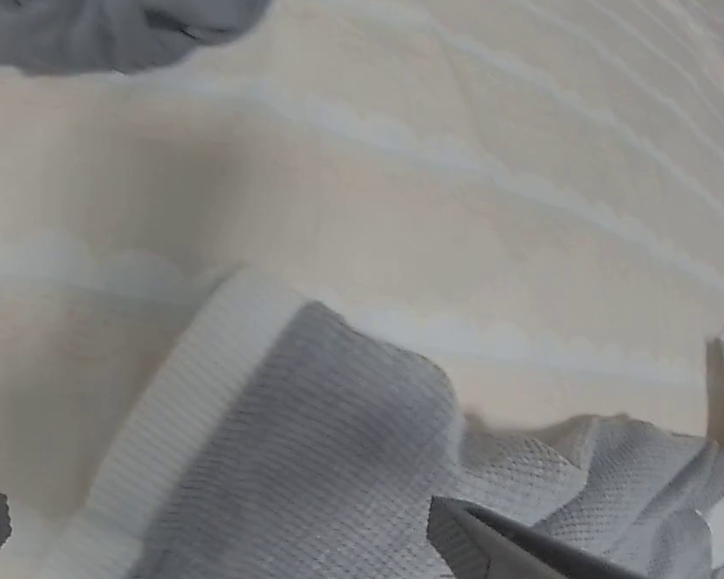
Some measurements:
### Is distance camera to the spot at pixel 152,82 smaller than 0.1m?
no

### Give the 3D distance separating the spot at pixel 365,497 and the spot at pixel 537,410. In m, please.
0.101m

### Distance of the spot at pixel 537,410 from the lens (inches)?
7.8in

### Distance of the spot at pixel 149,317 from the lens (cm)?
12.2cm

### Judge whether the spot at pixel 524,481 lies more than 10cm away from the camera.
yes

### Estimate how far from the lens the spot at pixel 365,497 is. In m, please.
0.131m

